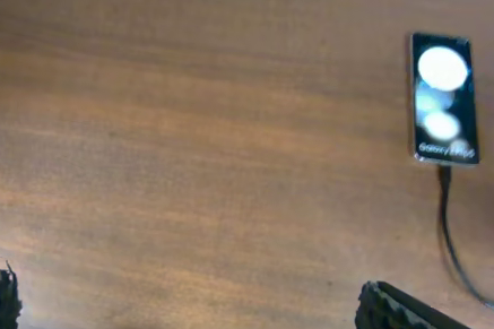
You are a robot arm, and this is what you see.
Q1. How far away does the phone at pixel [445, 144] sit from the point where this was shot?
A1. 0.409 metres

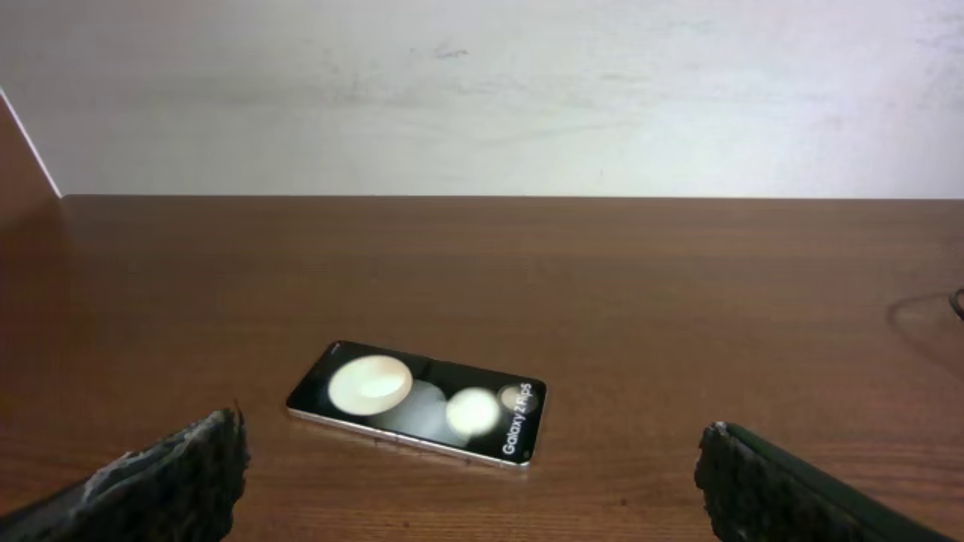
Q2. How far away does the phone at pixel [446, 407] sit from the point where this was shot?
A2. 0.316 metres

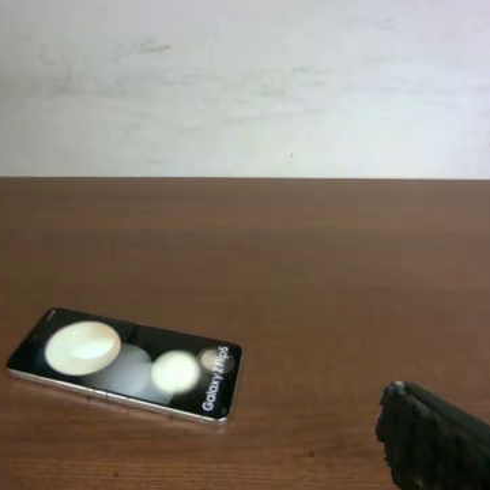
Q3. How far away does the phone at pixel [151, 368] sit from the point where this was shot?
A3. 0.317 metres

